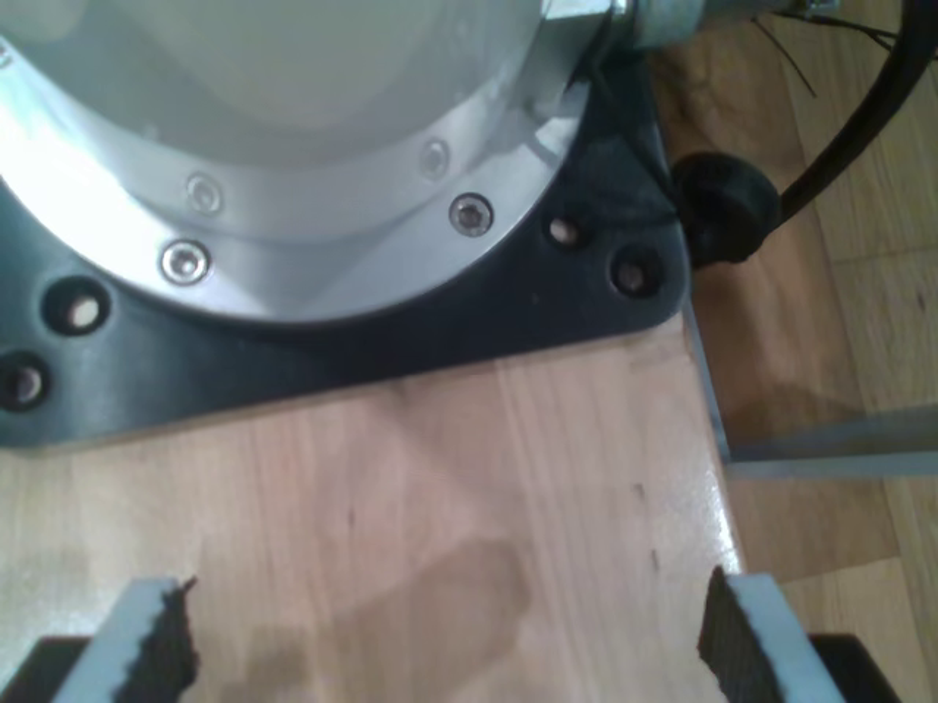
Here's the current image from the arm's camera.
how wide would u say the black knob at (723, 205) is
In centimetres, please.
approx. 2 cm
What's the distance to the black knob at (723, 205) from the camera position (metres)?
approx. 0.19 m
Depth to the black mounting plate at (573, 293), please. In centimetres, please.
approx. 19 cm
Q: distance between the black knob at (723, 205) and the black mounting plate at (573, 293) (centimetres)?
approx. 4 cm
